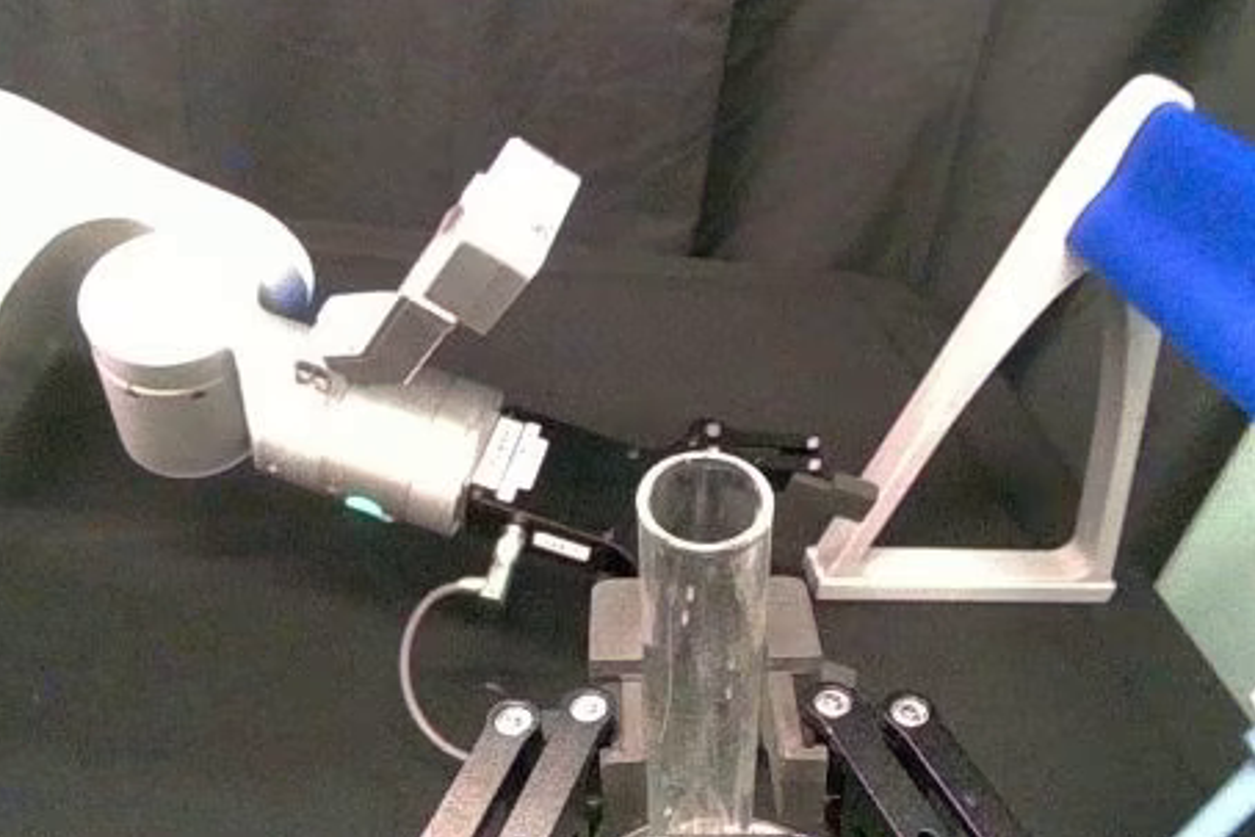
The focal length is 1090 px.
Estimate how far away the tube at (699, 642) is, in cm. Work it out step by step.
Physical span ≈ 1.7 cm
Opposite edges: (645, 642), (764, 642)
Apparent span = 764 - 645 = 119 px
Depth = focal length × physical span / apparent span = 1090 × 1.7 / 119 = 15.6 cm
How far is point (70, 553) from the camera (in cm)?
48.8
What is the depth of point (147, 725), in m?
0.42
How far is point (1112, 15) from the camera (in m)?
0.76
